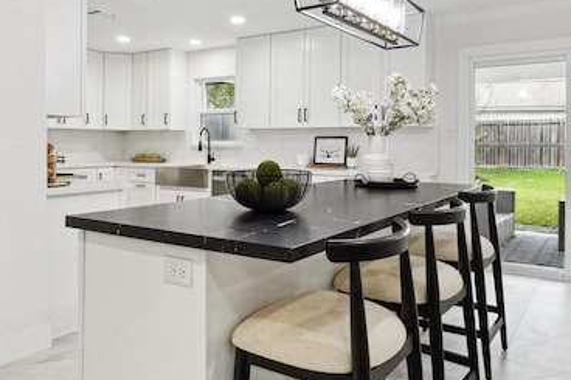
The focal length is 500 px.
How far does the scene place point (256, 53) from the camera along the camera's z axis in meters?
5.54

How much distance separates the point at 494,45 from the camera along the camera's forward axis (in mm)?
4543

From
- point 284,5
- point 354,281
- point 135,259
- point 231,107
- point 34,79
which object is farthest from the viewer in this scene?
point 231,107

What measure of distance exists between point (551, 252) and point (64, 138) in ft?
18.7

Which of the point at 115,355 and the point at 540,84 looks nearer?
the point at 115,355

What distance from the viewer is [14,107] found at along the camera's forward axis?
2.73m

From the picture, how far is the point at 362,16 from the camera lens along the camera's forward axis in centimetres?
228

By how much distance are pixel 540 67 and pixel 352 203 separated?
3228 millimetres

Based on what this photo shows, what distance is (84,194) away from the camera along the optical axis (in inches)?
128

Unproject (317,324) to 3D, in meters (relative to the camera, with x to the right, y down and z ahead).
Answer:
(0.09, 0.38, 1.46)

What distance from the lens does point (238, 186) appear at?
6.23 feet

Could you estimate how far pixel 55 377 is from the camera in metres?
2.59

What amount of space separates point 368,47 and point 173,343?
13.0 feet

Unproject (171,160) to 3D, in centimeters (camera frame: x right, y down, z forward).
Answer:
(-153, -41, 669)

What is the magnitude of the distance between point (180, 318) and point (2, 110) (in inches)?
73.4

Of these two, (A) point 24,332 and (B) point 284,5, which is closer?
(A) point 24,332

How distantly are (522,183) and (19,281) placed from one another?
4196 millimetres

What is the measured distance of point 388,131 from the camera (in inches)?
119

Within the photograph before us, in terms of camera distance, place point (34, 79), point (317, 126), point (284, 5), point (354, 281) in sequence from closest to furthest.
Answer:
point (354, 281)
point (34, 79)
point (284, 5)
point (317, 126)

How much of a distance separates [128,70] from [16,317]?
446 cm

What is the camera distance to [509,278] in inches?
179

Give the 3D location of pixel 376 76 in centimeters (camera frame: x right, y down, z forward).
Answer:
(88, -111, 480)
